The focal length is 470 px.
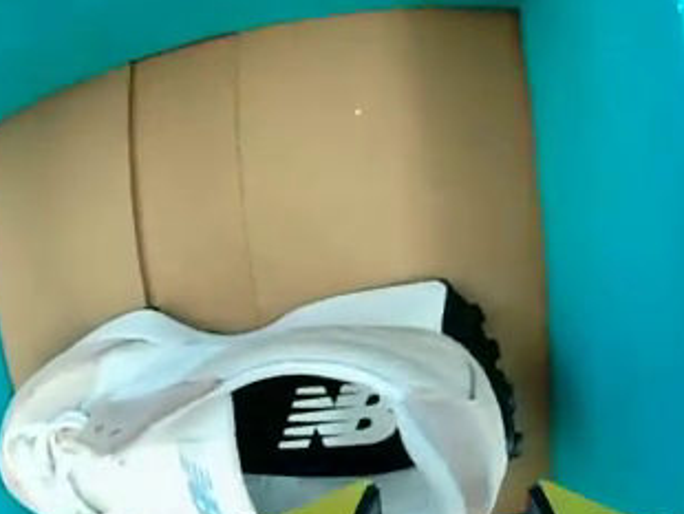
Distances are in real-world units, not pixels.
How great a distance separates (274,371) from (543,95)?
0.529 feet

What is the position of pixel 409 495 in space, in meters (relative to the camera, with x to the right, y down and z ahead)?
(0.023, 0.091, 0.162)

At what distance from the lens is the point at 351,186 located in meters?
0.224

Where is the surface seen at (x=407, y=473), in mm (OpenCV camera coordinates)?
(24, 89, 178)

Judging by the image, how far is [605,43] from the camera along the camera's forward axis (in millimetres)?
119

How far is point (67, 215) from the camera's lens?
0.248 meters

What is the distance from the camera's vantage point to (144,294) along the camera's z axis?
242 mm

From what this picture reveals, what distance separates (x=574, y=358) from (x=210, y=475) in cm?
15.4

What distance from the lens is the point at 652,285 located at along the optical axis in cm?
11.0

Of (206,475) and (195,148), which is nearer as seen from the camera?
(206,475)

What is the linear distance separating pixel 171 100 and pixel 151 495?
0.191 m

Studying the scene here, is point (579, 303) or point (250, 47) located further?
point (250, 47)

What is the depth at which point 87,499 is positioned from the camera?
0.536ft

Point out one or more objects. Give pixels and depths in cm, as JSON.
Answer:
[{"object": "shoe", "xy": [263, 407], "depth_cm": 19.9}]

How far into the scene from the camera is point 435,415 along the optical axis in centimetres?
12.3

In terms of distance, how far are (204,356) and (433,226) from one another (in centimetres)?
12.1

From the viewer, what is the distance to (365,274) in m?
0.226

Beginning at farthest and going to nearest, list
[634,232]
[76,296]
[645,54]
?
[76,296]
[634,232]
[645,54]
